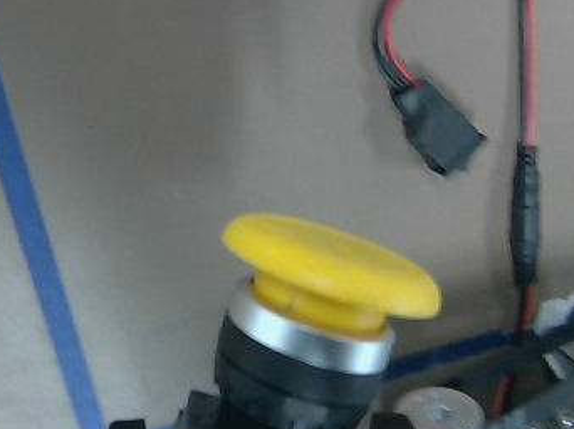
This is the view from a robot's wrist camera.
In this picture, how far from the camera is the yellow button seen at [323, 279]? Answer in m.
0.140
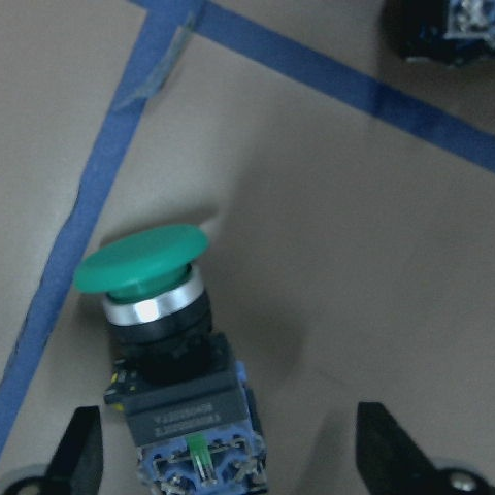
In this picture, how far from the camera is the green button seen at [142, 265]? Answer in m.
0.118
